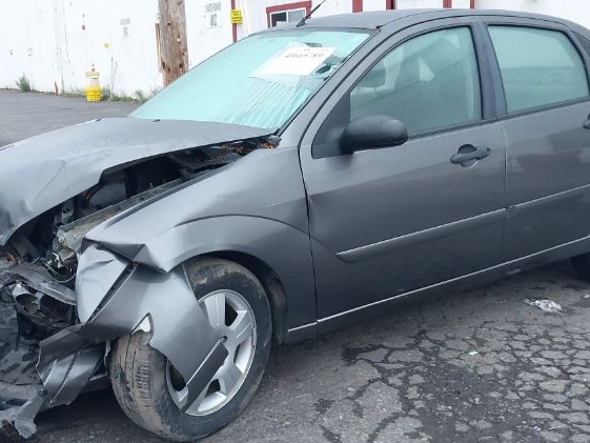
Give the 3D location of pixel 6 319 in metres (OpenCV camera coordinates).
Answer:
(-1.04, 0.35, 2.60)

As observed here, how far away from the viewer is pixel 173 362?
2591 mm

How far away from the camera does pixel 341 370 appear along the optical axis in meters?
3.45

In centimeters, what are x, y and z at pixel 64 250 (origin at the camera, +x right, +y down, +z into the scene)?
(-88, 11, 277)

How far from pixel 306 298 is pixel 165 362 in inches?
28.3

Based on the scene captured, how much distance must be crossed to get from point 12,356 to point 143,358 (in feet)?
2.03

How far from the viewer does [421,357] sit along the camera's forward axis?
3.57 meters

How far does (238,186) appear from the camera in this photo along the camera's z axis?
2.89 meters

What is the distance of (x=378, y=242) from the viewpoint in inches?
128

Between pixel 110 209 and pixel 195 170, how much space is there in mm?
396

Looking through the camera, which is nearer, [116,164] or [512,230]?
[116,164]

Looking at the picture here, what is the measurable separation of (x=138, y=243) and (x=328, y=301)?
966mm

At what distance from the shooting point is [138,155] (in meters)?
2.88

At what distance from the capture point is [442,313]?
13.5 ft

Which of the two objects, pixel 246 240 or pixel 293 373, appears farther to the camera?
pixel 293 373

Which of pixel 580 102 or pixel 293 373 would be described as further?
pixel 580 102

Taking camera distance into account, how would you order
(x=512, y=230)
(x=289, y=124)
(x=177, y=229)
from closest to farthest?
1. (x=177, y=229)
2. (x=289, y=124)
3. (x=512, y=230)

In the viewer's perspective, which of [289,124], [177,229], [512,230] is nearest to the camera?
[177,229]

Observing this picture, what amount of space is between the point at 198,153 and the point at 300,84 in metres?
0.60

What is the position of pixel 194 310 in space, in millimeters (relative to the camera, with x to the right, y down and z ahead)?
(-369, 327, 2650)

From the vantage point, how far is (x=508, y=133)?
3678 millimetres

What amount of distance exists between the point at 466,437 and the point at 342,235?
0.96 meters

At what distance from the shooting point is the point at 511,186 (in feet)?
12.1
